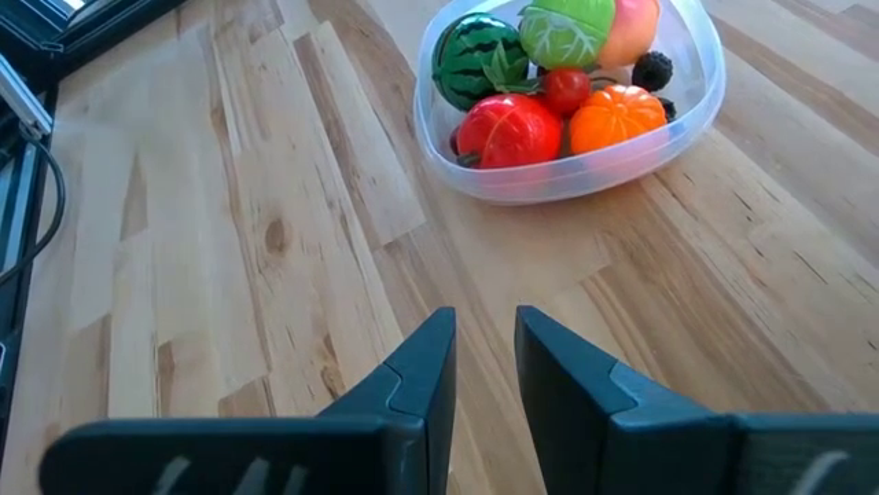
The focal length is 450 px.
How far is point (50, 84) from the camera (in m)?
0.625
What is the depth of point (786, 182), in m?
0.240
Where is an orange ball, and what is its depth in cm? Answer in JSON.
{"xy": [620, 117], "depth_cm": 25.4}
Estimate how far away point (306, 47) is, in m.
0.455
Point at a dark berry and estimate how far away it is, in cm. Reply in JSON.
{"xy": [653, 68], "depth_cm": 27.6}
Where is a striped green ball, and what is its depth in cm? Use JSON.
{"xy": [480, 55], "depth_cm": 27.5}
